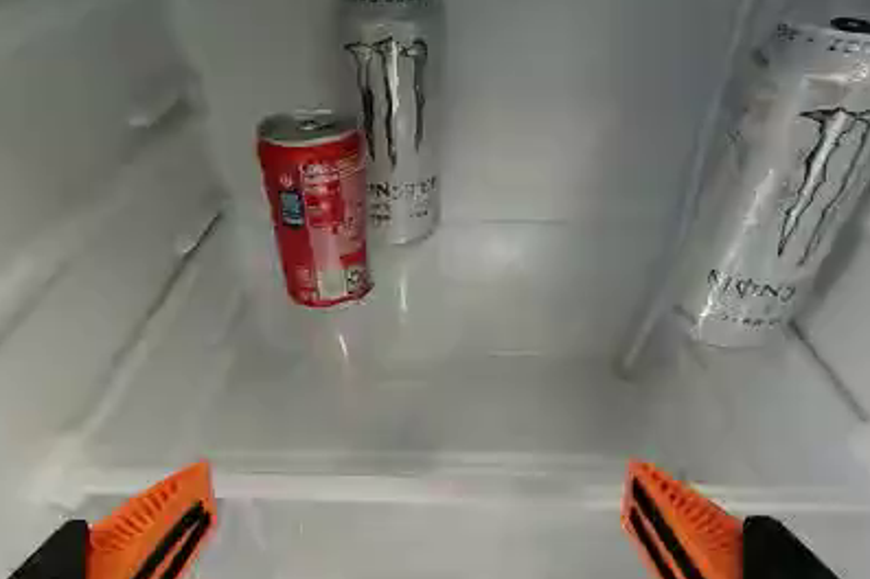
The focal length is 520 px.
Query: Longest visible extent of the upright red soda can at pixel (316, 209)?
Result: The maximum extent of the upright red soda can at pixel (316, 209) is roughly 10.7 cm.
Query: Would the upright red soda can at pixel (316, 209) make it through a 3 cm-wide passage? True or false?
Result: false
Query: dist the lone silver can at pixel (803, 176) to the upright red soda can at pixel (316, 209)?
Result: Measured point to point, the lone silver can at pixel (803, 176) and the upright red soda can at pixel (316, 209) are 22.5 cm apart.
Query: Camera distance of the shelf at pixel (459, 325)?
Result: The depth of the shelf at pixel (459, 325) is 49.7 cm.
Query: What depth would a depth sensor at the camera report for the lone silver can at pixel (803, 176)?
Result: The lone silver can at pixel (803, 176) has a depth from the camera of 22.1 cm.
